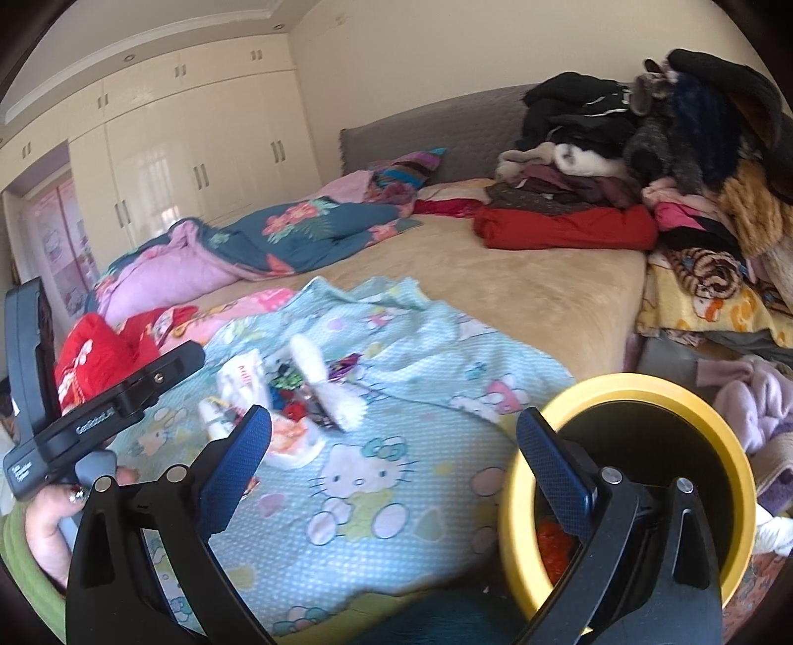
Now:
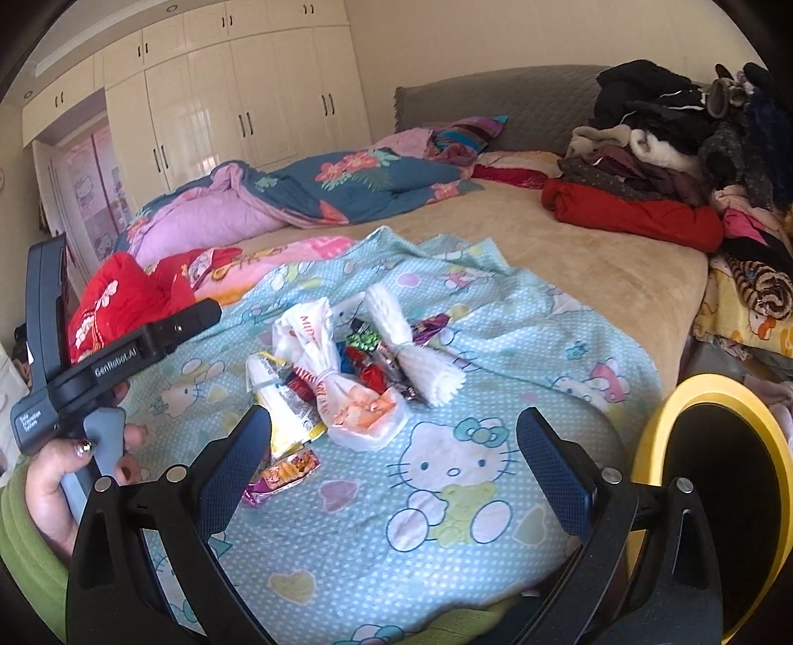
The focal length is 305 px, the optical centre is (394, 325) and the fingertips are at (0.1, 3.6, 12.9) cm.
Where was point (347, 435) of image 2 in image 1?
[276, 458]
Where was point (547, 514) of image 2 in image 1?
[446, 514]
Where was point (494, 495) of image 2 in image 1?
[392, 499]
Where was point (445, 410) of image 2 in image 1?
[357, 433]
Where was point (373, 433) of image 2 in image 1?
[293, 454]
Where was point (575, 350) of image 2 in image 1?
[474, 370]
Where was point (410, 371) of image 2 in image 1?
[323, 403]
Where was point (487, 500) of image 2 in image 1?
[386, 503]
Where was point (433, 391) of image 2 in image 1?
[339, 418]
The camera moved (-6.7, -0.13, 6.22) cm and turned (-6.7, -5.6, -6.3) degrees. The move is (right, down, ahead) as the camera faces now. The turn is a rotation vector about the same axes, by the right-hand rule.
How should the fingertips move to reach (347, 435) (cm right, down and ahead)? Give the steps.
Same point in image 1: (276, 458)
Lens distortion: too large to triangulate
Depth ≈ 21.0 cm
Right of the camera ≈ -3.4 cm
Down from the camera ≈ 8.0 cm
Offset = (right, down, depth) − fingertips = (-3.4, 8.0, 21.0) − (0.1, 3.6, 12.9) = (-3.5, 4.4, 8.1) cm
If I closed now, would that point be between the fingertips? no
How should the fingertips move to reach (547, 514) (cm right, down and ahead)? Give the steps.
Same point in image 1: (446, 514)
Lens distortion: too large to triangulate
Depth ≈ 17.5 cm
Right of the camera ≈ 11.5 cm
Down from the camera ≈ 14.2 cm
Offset = (right, down, depth) − fingertips = (11.5, 14.2, 17.5) − (0.1, 3.6, 12.9) = (11.4, 10.6, 4.6) cm
If I closed now, would that point be between the fingertips? no
